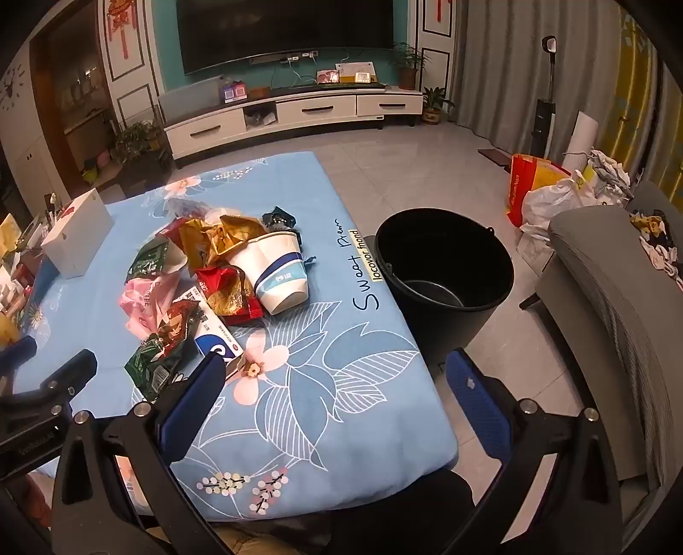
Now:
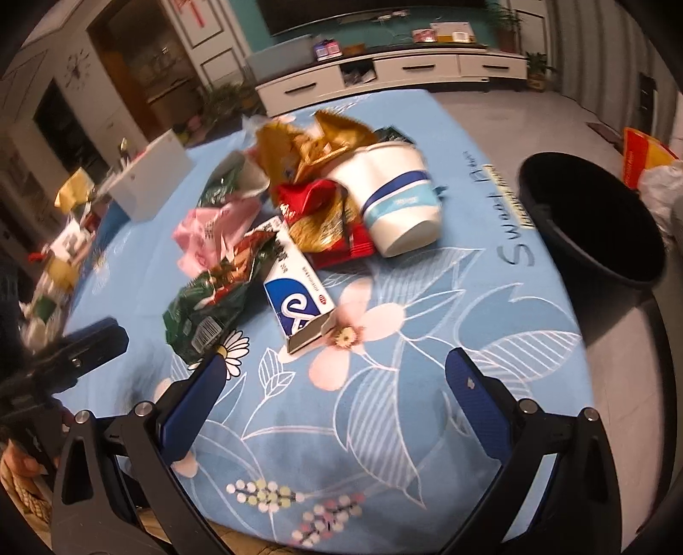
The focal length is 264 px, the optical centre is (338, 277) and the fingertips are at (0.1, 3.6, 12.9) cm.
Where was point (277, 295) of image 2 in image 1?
[205, 346]
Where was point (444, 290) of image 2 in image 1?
[313, 333]
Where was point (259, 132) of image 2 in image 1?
[179, 228]
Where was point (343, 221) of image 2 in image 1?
[243, 295]
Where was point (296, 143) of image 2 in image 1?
[207, 235]
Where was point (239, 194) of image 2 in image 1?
[166, 270]
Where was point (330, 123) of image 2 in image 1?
[231, 222]
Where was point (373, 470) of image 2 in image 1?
[287, 451]
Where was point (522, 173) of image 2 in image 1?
[379, 234]
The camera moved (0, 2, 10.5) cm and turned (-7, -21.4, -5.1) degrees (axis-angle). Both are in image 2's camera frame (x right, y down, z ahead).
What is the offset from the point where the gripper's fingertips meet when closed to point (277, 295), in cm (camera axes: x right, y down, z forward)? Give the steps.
Same point in image 1: (205, 346)
Lens distortion: too large to triangulate
Depth by eye ≈ 19.6 cm
Right of the camera ≈ -4.7 cm
Down from the camera ≈ 1.3 cm
From the fingertips = (right, down, depth) - fingertips = (-4.7, 1.3, 19.6) - (0.1, 3.6, 12.9) = (-4.8, -2.3, 6.7) cm
Between the fingers? no
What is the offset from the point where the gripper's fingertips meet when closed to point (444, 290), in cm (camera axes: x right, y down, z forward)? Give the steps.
Same point in image 1: (313, 333)
Lens distortion: too large to triangulate
Depth by eye ≈ 18.5 cm
Right of the camera ≈ 7.8 cm
Down from the camera ≈ 1.0 cm
From the fingertips = (right, down, depth) - fingertips = (7.8, 1.0, 18.5) - (0.1, 3.6, 12.9) = (7.7, -2.6, 5.6) cm
Between the fingers? no
